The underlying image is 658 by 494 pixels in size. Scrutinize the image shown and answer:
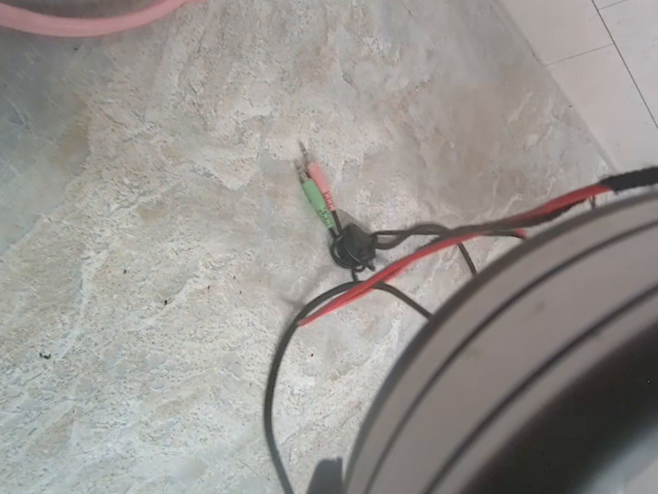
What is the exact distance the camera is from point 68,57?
22.2 cm

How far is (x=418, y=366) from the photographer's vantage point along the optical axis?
7.5cm

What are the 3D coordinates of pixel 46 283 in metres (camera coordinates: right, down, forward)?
(-0.129, 0.015, 0.220)

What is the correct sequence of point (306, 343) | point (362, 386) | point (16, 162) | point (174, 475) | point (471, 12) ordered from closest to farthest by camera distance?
point (16, 162) < point (174, 475) < point (306, 343) < point (362, 386) < point (471, 12)

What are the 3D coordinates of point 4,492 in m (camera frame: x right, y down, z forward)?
(-0.140, 0.098, 0.213)

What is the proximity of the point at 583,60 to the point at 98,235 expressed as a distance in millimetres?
605

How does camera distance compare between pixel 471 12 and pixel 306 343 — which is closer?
pixel 306 343

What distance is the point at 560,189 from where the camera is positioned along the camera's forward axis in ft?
1.949

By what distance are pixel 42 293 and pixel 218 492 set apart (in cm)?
14.5

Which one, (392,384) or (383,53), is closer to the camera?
(392,384)

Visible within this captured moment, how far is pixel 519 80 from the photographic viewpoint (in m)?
0.522

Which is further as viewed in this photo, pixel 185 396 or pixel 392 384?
pixel 185 396

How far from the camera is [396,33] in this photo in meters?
0.380

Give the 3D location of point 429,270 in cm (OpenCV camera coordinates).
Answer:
(9.0, 1.9, 41.2)

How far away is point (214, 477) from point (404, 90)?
11.79 inches

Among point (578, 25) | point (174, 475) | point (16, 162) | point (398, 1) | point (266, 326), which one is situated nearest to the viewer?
point (16, 162)

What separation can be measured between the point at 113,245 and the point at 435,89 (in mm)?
302

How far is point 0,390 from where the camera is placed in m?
0.210

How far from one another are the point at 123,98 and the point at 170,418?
160 mm

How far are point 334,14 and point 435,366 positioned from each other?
0.316 m

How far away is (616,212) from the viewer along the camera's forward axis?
72mm

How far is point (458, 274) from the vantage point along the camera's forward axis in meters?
0.440

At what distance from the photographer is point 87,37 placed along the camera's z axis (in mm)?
227
